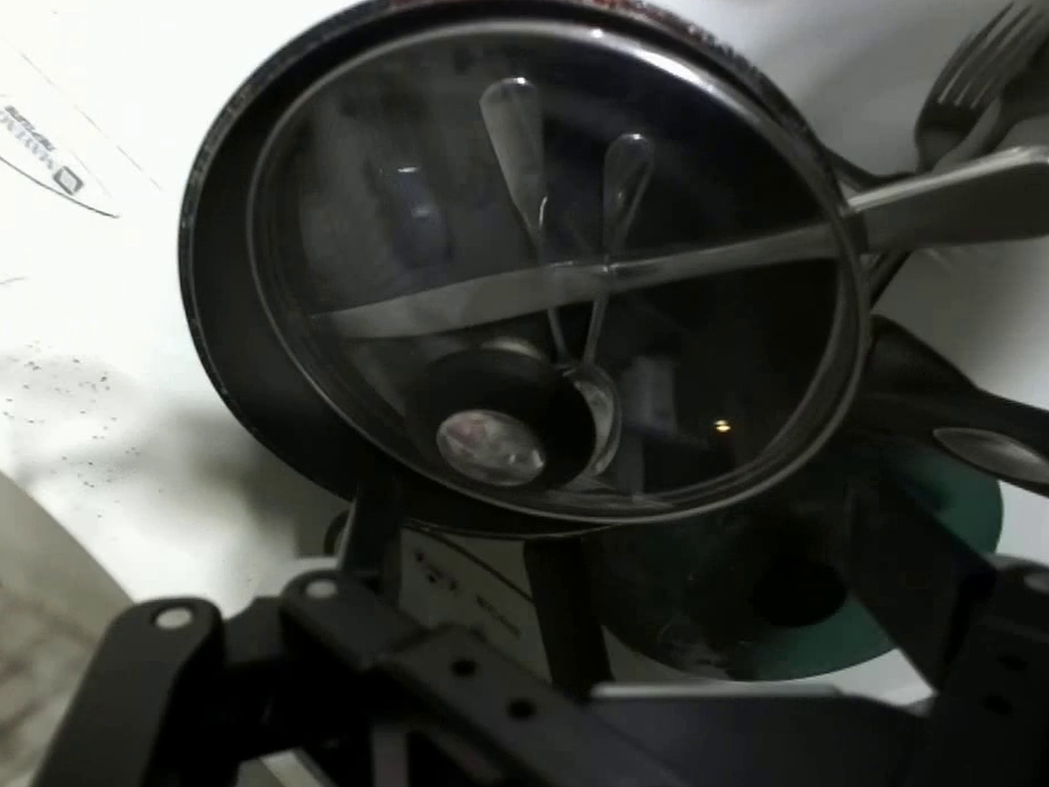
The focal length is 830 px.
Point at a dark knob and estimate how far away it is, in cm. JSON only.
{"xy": [494, 440], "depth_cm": 21.8}
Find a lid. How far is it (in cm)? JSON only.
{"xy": [746, 367], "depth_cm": 25.2}
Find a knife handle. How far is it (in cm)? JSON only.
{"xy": [973, 208], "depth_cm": 19.7}
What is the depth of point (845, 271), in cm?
21.2
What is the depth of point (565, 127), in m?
0.22
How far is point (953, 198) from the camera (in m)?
0.20
